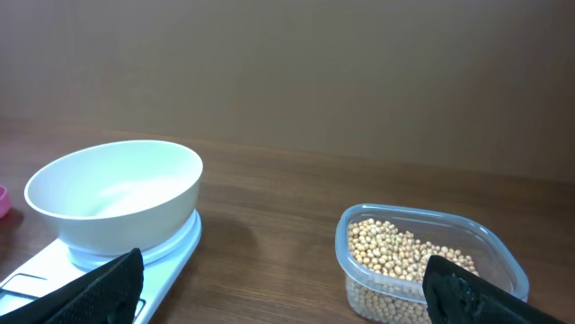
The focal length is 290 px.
**How far are the gripper fingertips from the white bowl at (112, 194) in cm?**
34.9 centimeters.

**What lateral offset separates the scale at (60, 264) from the gripper's fingertips in cm?**
22.9 centimeters left.

**Along the gripper's pointing direction, would the scale at (60, 264) lie beyond a 10 centimeters advance? Reply YES or NO.**
YES.

